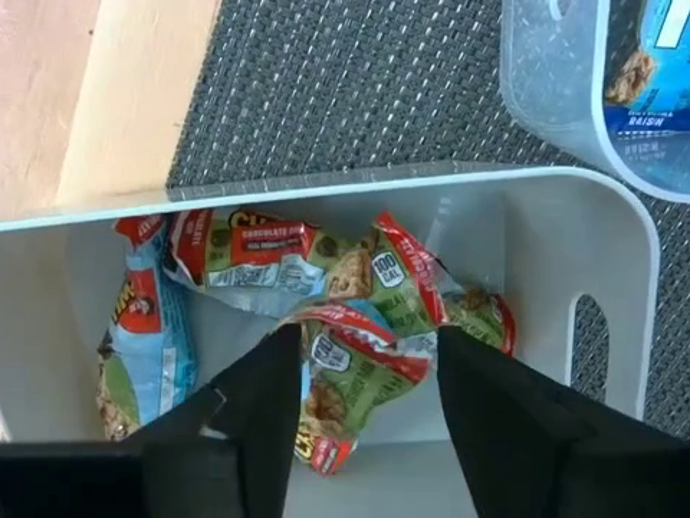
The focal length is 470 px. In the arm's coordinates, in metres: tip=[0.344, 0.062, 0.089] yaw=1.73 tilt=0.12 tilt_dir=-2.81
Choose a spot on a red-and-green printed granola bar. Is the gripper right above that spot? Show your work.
Red-and-green printed granola bar: pixel (352, 366)
Spot straight below the gripper: (366, 320)
Gap right in the image ~ -0.004 m
Gap up in the image ~ -0.013 m
Image right, in the arm's axes = (cos(yaw), sin(yaw)) = (cos(1.73), sin(1.73)) = (-0.159, 0.987)
Image up, in the arm's axes = (-sin(yaw), cos(yaw)) = (-0.987, -0.159)
Move = gap right * image right + gap up * image up = -0.004 * (-0.159, 0.987) + (-0.013) * (-0.987, -0.159) = (0.013, -0.002) m
Goal = tip + move = (0.344, 0.062) + (0.013, -0.002) = (0.357, 0.060) m
Distance to move = sqrt(0.013**2 + (-0.002)**2) = 0.013 m
Lined up (within 0.02 m)? 0.013 < 0.02, so yes
